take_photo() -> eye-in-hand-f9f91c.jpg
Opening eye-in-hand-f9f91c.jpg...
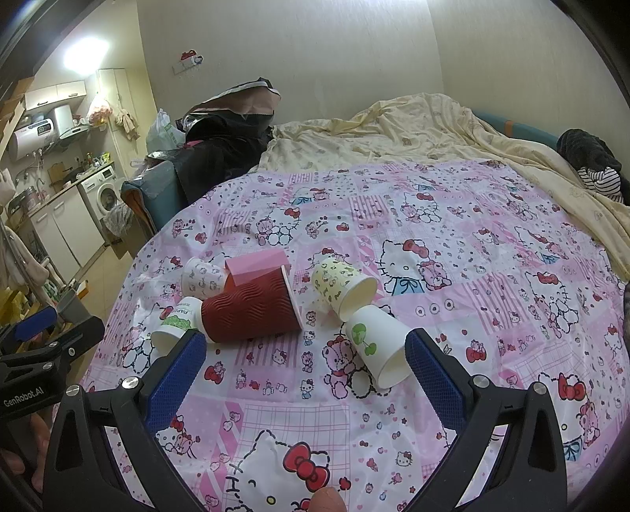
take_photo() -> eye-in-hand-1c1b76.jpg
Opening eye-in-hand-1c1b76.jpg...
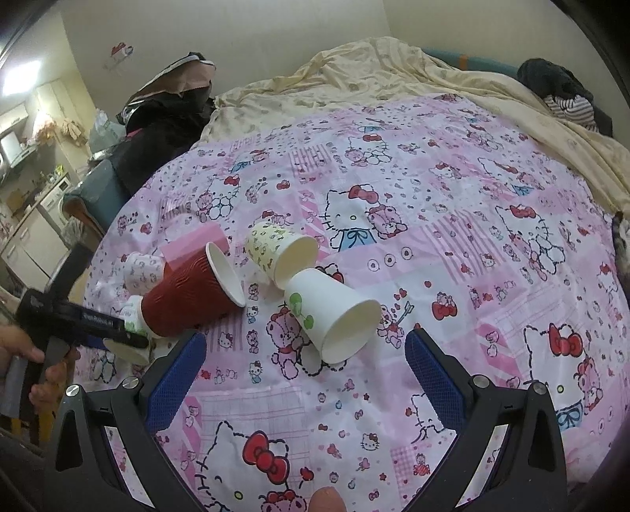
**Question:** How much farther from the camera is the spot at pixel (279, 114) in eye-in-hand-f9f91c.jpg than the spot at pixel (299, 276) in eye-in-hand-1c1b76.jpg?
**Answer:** 115.9 cm

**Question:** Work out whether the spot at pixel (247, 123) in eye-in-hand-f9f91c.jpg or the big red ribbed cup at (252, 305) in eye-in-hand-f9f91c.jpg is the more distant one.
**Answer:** the spot at pixel (247, 123) in eye-in-hand-f9f91c.jpg

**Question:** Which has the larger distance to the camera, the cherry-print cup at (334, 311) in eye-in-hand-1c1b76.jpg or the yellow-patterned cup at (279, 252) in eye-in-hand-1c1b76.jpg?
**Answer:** the yellow-patterned cup

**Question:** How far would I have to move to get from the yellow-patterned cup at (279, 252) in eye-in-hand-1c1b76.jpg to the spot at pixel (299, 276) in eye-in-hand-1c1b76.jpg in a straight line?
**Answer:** about 3.4 cm

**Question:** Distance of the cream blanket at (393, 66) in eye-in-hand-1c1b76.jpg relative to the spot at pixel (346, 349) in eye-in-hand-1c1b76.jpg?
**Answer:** about 136.4 cm

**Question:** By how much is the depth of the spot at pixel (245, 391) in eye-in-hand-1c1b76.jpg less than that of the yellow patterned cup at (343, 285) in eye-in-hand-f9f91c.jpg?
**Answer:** 6.8 cm

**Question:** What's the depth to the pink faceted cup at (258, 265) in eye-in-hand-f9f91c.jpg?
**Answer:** about 36.5 cm

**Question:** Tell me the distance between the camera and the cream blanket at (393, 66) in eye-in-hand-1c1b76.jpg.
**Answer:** about 89.6 cm

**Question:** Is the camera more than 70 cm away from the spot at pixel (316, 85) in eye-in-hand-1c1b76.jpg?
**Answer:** yes

